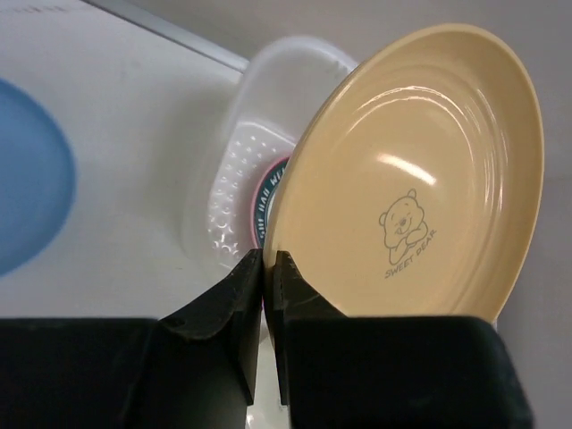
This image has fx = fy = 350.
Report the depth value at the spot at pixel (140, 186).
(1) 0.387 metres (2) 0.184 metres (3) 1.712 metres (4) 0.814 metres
(1)
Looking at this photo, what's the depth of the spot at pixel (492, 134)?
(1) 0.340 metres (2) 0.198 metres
(2)
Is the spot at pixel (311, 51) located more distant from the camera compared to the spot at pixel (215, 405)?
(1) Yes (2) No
(1)
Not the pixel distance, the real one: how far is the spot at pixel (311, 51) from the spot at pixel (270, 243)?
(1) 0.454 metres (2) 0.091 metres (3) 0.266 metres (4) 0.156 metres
(3)
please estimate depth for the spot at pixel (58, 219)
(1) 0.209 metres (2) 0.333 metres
(2)
